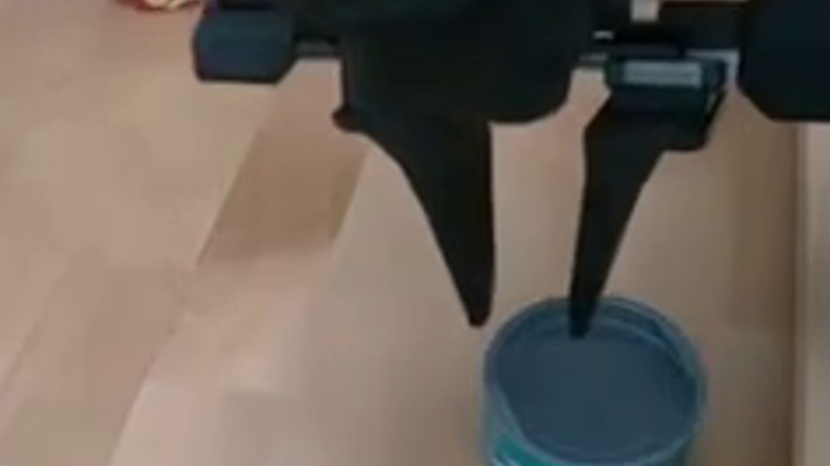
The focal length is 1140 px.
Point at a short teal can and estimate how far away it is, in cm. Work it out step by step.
Pixel: (590, 422)
Edges: (485, 415), (702, 415)
Size in the image = 702 - 485 = 217 px
Real size: about 6.2 cm
Depth = focal length * real size / size in the image = 1140 * 6.2 / 217 = 32.6 cm
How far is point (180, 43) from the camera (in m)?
0.508
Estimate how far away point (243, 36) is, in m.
0.309
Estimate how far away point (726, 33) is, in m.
0.279
